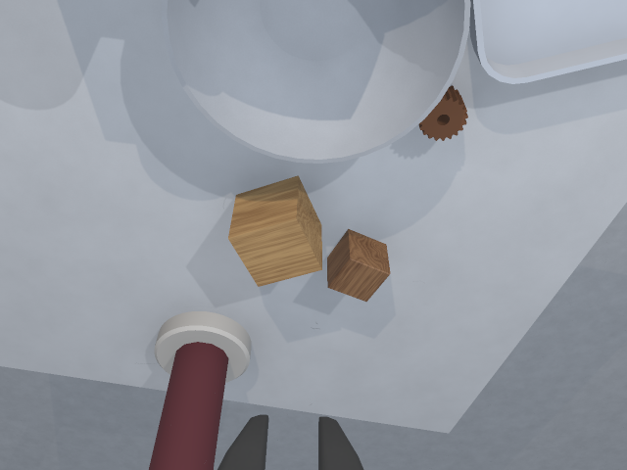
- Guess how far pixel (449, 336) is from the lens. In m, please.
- 0.550 metres.
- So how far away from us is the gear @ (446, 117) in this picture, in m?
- 0.383 metres.
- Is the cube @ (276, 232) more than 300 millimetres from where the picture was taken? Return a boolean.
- True
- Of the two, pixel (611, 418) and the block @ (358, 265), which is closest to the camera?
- The block @ (358, 265).
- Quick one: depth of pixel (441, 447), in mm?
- 2472 millimetres.
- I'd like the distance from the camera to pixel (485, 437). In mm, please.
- 2414 millimetres.
